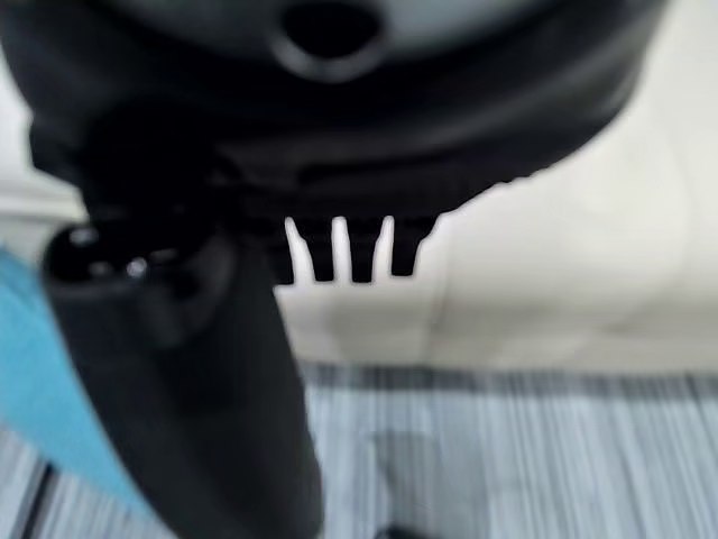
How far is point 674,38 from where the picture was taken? 285 millimeters
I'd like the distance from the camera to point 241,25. 39 millimeters
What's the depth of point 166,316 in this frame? 64 millimeters
